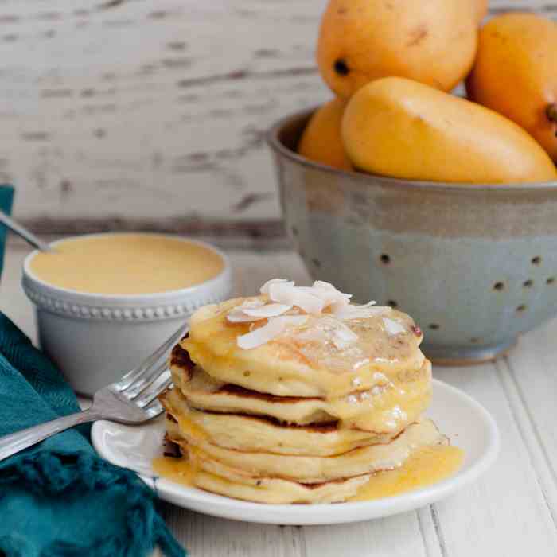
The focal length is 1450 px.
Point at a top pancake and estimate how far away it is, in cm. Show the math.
Location: (305, 352)
Opposite edges: (181, 343), (422, 357)
Apparent size = √((422 - 181)² + (357 - 343)²) = 241 px
Real size ≈ 9.7 cm
Depth = focal length × real size / apparent size = 1450 × 9.7 / 241 = 58.4 cm
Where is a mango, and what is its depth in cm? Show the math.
Location: (325, 137)
Opposite edges: (325, 164), (326, 103)
Apparent size = √((326 - 325)² + (164 - 103)²) = 61 px
Real size ≈ 3.3 cm
Depth = focal length × real size / apparent size = 1450 × 3.3 / 61 = 78.4 cm
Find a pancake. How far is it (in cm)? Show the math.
Location: (301, 399)
Opposite edges: (163, 394), (426, 408)
Apparent size = √((426 - 163)² + (408 - 394)²) = 263 px
Real size ≈ 10.5 cm
Depth = focal length × real size / apparent size = 1450 × 10.5 / 263 = 57.9 cm
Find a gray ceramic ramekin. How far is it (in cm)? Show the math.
Location: (111, 324)
Opposite edges: (40, 340), (229, 295)
Apparent size = √((229 - 40)² + (340 - 295)²) = 194 px
Real size ≈ 9.6 cm
Depth = focal length × real size / apparent size = 1450 × 9.6 / 194 = 71.8 cm
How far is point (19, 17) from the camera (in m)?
0.935
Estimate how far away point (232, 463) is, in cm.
57.6
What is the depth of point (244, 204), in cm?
98.7
